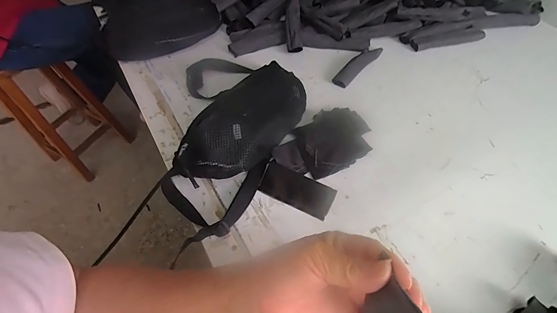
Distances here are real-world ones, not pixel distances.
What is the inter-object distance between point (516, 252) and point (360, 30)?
51.0 cm

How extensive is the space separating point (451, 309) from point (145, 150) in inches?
59.60

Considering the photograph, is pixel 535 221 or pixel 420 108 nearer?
pixel 535 221

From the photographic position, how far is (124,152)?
1.557 m

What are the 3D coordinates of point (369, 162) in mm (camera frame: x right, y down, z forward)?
(150, 9, 501)

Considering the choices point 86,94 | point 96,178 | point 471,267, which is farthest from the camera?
point 96,178

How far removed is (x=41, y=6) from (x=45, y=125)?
46.2 cm

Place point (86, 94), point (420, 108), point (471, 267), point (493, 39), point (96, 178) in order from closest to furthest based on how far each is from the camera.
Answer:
point (471, 267) → point (420, 108) → point (493, 39) → point (86, 94) → point (96, 178)

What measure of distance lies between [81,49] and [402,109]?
2.915 ft

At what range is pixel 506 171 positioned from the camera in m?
0.489

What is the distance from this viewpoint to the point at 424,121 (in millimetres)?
554

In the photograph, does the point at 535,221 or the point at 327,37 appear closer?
the point at 535,221

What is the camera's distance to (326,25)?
67.5 centimetres

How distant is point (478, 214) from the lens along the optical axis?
1.469 feet

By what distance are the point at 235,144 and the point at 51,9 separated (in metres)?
1.009

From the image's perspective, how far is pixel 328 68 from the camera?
2.098 ft

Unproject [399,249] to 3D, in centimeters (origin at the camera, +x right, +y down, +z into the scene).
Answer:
(16.6, 12.8, 42.0)

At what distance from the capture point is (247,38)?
27.32 inches

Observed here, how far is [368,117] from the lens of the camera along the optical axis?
1.841ft

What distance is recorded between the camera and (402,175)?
488 millimetres

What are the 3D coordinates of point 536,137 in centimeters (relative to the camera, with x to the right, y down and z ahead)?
(45.2, -3.4, 53.6)

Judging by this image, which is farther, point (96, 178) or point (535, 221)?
point (96, 178)

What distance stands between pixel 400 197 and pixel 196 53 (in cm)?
53.4
